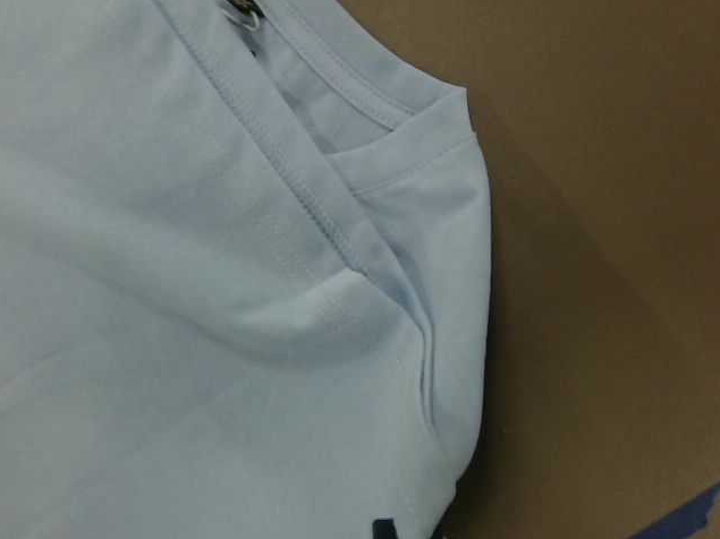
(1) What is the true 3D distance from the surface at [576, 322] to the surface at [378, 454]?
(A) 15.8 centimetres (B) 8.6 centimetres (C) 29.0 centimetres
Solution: (B)
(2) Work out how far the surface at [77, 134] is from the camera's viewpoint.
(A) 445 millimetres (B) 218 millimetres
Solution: (B)
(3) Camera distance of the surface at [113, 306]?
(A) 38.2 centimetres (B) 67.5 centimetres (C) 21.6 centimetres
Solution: (C)
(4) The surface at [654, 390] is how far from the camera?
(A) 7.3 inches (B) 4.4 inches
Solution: (A)
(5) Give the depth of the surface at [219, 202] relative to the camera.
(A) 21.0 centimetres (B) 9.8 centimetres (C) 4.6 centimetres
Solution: (A)
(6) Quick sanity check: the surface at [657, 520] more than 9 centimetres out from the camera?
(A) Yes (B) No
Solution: (A)
